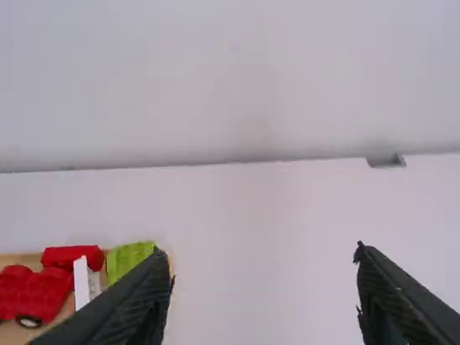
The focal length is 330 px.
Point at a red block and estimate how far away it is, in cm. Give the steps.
Pixel: (69, 256)
Opposite edges: (40, 261), (104, 257)
Span in the image = √((104 - 40)² + (261 - 257)²) = 64 px
True span ≈ 7.5 cm
Distance = focal length · true span / span in the image = 330 · 7.5 / 64 = 38.7 cm
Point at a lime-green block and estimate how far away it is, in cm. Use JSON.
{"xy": [128, 258], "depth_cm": 39.9}
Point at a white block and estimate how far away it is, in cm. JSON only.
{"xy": [84, 282], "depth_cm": 36.0}
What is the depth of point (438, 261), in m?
0.429
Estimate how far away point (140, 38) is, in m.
0.460
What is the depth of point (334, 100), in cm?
54.6
